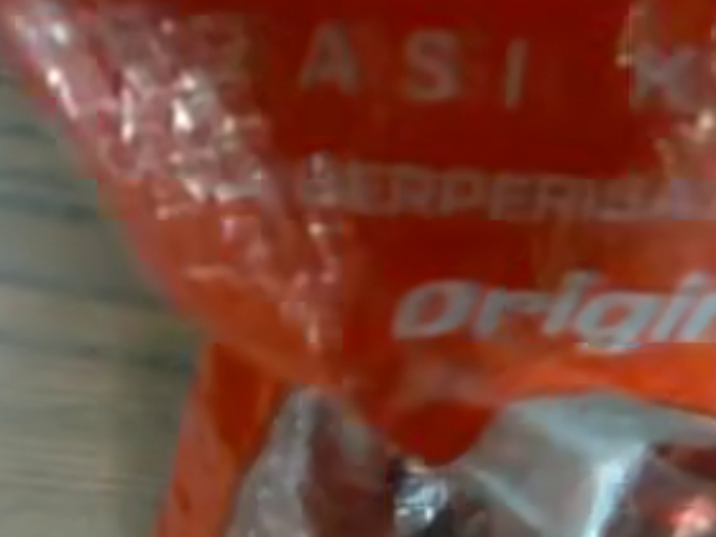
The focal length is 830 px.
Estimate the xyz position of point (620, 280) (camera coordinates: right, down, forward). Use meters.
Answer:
(0.025, 0.001, 0.078)

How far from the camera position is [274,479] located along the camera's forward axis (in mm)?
98

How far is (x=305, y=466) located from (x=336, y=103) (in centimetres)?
4.3

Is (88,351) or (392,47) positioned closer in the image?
(392,47)

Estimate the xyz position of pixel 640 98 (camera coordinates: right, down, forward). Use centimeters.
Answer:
(2.5, -1.5, 7.3)

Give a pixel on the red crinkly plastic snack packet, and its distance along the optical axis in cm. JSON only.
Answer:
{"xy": [630, 313], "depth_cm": 8.0}

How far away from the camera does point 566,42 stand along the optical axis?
0.234 ft

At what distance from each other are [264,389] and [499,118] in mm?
41

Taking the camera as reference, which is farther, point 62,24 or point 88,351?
point 88,351

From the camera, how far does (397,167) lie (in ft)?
0.246

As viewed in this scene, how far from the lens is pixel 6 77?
96 mm

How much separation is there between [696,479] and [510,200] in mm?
53

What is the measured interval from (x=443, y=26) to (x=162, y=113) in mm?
27

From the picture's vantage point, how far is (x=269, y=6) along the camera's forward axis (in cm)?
7.3

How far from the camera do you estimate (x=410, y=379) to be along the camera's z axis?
85mm

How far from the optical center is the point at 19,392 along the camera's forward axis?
0.120 metres

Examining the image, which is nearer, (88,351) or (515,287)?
(515,287)

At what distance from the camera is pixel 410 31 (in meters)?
0.071
